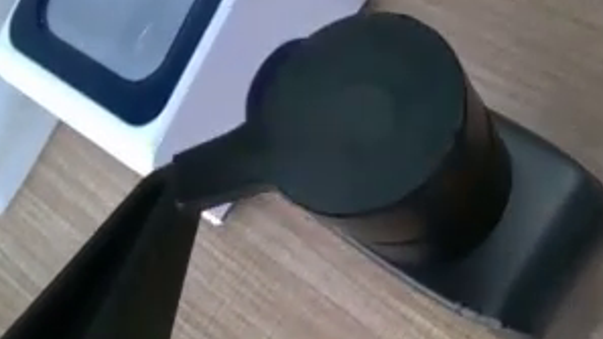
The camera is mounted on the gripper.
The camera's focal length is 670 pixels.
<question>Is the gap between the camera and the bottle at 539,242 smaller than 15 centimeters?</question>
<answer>Yep</answer>
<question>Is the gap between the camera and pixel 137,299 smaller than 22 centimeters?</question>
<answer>Yep</answer>
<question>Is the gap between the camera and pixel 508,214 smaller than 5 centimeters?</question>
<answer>Nope</answer>
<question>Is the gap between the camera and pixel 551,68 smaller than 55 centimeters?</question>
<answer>Yep</answer>
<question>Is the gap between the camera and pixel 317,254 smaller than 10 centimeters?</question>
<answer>Nope</answer>
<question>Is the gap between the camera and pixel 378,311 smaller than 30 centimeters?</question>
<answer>Yep</answer>
